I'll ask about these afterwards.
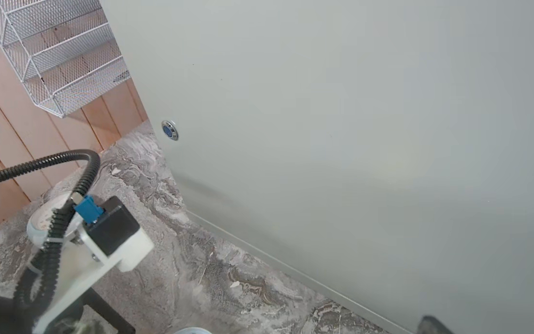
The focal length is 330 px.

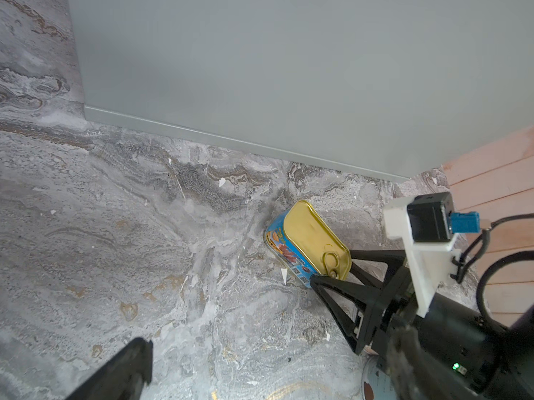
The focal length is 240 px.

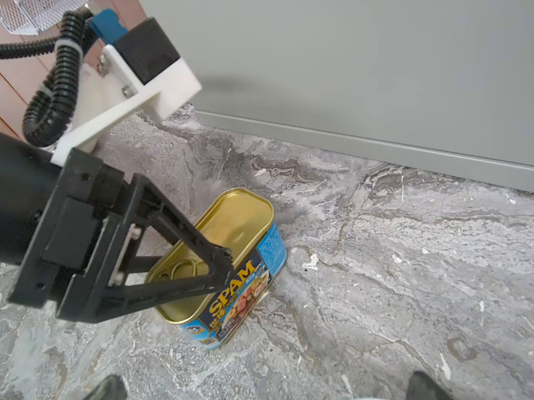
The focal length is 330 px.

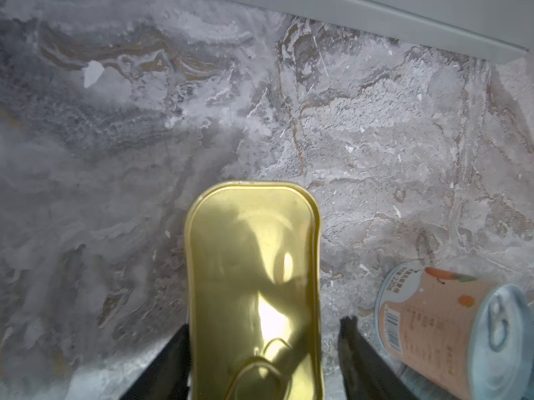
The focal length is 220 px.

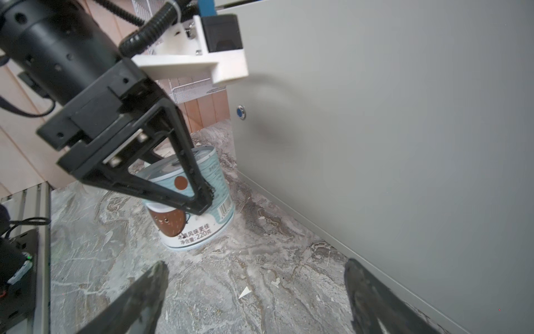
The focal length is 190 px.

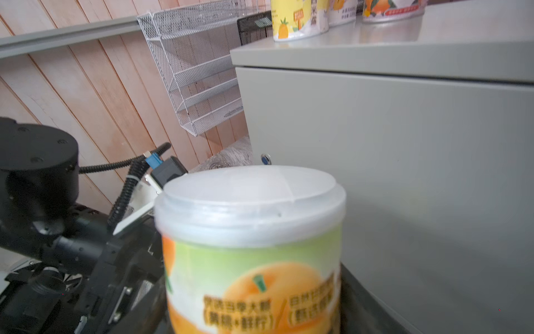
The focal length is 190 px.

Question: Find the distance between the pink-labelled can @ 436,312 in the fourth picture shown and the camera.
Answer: 14.3 cm

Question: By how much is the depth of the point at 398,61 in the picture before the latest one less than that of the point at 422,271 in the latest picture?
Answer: 4.7 cm

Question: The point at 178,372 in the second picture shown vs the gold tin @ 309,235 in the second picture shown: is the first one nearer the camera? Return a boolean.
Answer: true

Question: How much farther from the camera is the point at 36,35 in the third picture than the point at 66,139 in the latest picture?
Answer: 34.3 cm

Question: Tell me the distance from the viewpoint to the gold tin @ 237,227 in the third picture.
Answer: 22.1 cm

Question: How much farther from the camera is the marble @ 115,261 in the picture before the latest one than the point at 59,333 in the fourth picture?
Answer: 23.0 cm

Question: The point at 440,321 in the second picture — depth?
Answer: 19.9 cm

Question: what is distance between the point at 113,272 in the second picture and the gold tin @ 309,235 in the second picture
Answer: 19.5 cm

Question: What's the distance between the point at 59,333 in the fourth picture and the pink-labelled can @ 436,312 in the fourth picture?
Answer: 20.7 cm

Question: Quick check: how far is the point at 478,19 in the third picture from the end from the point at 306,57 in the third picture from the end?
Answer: 14.5 cm

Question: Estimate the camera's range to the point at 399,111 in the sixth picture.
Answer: 15.2 cm

